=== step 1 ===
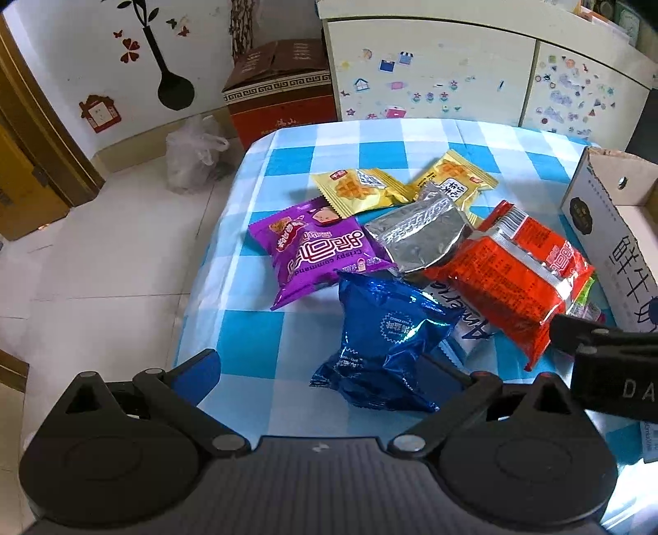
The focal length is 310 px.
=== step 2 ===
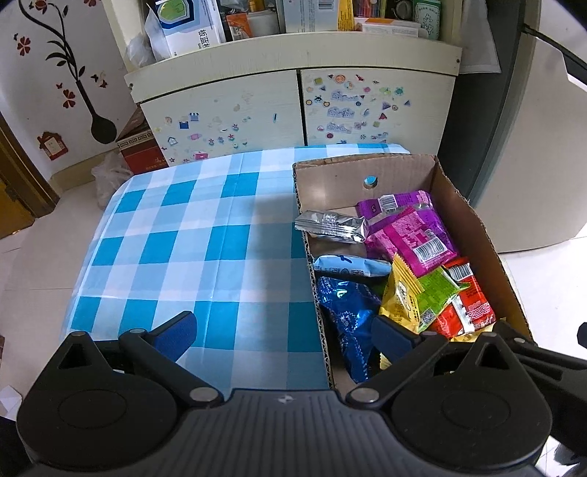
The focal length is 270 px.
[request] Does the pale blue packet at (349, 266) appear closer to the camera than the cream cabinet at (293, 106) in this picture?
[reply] Yes
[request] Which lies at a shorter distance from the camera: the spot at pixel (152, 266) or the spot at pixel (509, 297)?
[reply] spot at pixel (509, 297)
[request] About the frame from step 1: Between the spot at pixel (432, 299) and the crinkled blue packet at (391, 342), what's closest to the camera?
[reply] crinkled blue packet at (391, 342)
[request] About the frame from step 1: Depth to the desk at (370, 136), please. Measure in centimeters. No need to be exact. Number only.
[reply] 34
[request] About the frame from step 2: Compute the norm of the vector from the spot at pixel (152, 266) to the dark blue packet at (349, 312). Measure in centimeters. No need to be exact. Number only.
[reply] 27
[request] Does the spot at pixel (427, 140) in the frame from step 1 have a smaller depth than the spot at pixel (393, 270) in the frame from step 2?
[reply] No
